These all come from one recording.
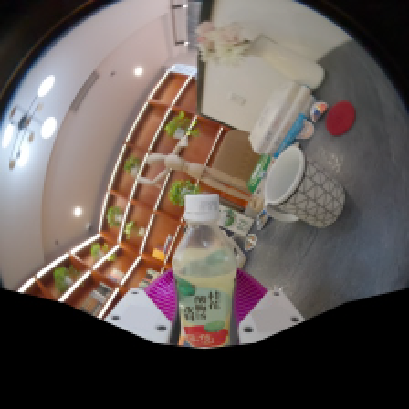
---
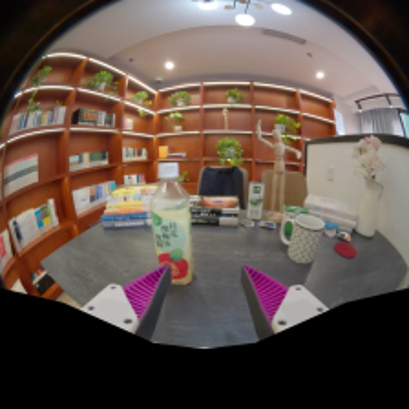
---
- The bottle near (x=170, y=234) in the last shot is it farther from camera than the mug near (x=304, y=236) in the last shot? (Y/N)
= N
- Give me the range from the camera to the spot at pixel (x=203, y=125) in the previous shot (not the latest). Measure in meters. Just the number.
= 2.22
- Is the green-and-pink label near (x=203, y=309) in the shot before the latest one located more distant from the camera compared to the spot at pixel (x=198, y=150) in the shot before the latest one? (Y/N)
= N
